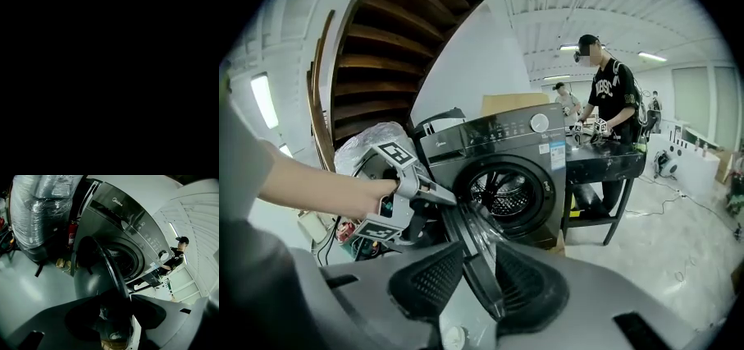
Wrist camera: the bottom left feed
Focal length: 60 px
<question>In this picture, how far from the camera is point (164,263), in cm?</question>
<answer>34.0 cm.</answer>
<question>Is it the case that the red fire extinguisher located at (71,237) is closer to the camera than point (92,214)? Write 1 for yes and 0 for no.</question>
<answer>0</answer>
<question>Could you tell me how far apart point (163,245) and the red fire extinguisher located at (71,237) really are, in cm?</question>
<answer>Roughly 93.6 cm.</answer>
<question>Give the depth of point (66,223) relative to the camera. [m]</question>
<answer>I'd say 0.625 m.</answer>
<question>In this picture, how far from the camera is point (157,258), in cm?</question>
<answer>31.3 cm from the camera.</answer>
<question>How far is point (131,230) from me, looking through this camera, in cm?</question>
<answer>That's 23.6 cm.</answer>
